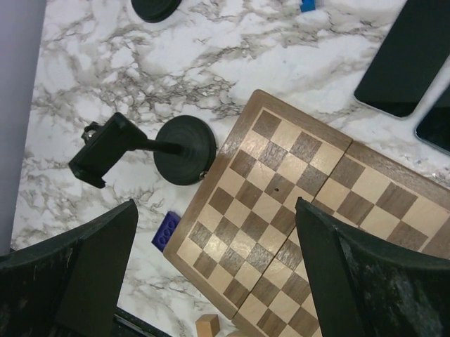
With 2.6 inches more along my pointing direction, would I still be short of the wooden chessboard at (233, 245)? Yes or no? Yes.
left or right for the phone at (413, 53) Right.
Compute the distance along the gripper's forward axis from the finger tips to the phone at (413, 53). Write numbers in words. Nine inches.
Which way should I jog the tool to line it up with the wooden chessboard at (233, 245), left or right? Right.
